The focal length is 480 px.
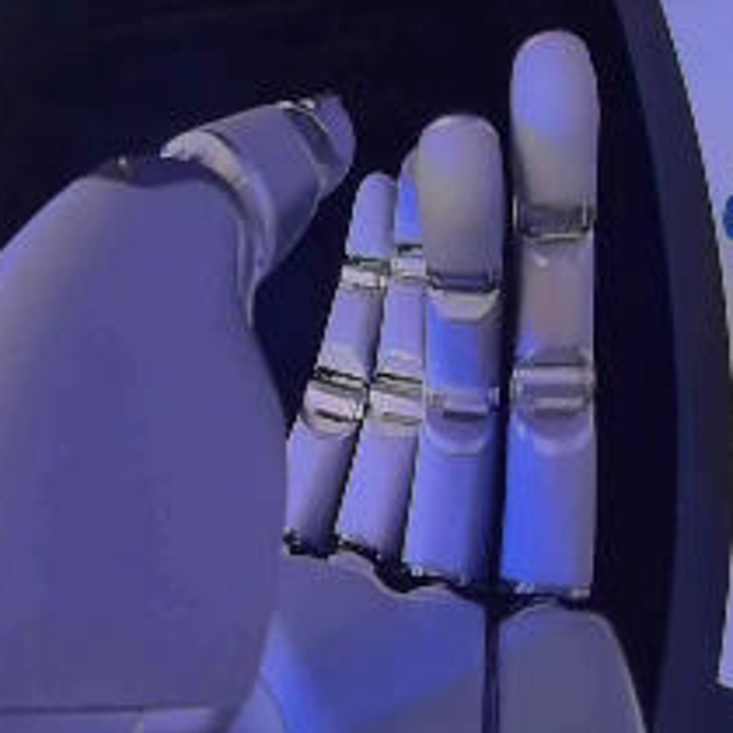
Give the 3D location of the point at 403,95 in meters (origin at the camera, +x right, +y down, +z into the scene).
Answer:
(0.072, -0.345, 0.725)

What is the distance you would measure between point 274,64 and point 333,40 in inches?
4.37

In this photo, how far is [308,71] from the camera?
738 millimetres

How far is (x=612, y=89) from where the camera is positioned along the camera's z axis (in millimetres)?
720

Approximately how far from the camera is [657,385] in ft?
2.068

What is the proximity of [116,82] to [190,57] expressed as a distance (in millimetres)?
158

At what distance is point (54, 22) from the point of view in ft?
2.603

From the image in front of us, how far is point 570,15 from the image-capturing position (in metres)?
0.744

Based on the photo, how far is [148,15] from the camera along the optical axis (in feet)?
2.551

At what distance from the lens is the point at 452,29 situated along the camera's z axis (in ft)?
2.433

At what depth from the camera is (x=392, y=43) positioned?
2.428 ft

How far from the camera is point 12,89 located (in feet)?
2.522

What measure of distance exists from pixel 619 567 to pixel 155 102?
0.943 m

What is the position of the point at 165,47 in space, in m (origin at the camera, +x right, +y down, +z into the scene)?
(-0.367, -0.492, 0.761)

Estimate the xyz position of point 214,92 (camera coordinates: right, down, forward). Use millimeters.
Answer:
(-254, -384, 738)

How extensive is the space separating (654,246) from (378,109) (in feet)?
1.479
